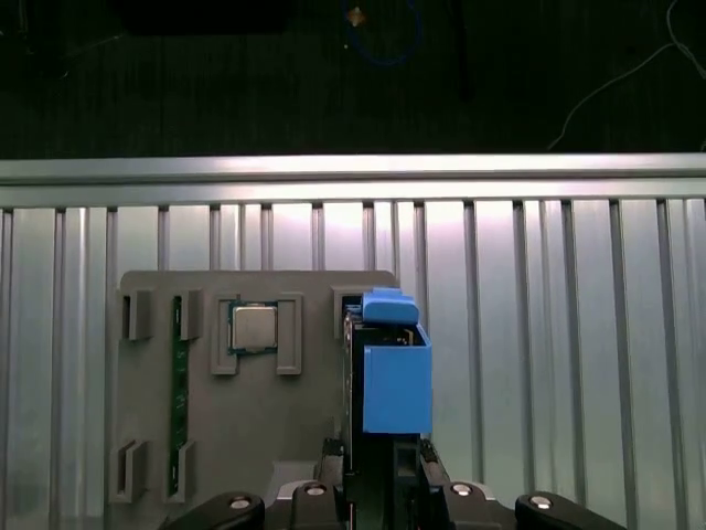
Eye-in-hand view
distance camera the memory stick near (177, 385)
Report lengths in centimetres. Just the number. 30.2
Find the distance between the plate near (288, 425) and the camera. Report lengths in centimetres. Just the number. 32.1
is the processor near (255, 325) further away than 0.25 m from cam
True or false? true
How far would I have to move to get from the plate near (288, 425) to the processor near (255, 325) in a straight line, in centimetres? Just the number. 7.9
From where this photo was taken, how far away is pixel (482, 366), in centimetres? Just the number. 33.5
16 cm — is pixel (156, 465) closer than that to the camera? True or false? false
